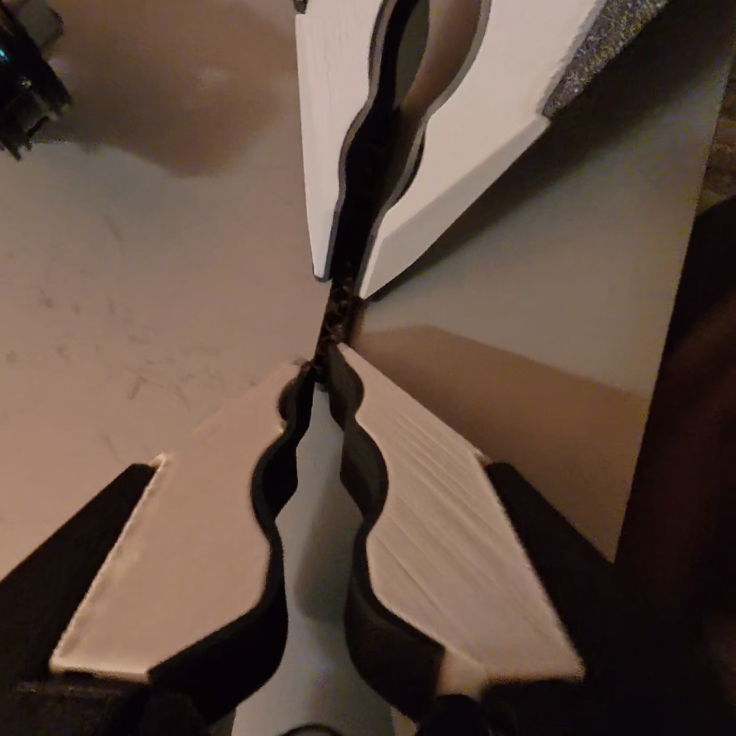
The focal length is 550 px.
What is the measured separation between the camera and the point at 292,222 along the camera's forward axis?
0.18 metres

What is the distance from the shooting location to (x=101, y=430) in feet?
0.52

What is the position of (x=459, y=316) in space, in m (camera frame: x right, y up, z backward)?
(0.026, 0.014, -0.170)

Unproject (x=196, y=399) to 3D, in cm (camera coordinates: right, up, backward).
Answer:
(-5.3, -1.0, -16.1)

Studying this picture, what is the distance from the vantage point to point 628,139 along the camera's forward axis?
19.0 centimetres

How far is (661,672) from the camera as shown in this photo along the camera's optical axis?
0.212ft

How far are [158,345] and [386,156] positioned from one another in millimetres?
97

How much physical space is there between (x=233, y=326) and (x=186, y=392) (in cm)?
2.5

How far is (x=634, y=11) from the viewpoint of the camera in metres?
0.12

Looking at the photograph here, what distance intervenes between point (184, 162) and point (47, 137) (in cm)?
5.5

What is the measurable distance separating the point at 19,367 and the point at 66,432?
0.03 meters

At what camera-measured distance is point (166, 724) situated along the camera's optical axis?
53 millimetres

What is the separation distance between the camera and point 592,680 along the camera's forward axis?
0.206ft

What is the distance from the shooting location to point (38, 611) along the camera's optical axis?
0.210ft

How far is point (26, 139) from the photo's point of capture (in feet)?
0.43

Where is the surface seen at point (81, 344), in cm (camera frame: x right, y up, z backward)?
(-9.3, 0.7, -16.9)
